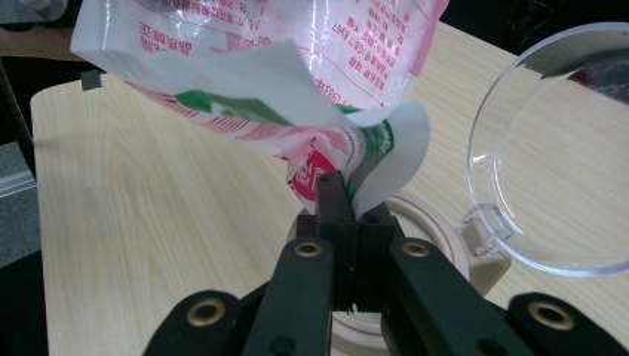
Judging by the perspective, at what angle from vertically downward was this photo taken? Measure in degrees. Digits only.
43
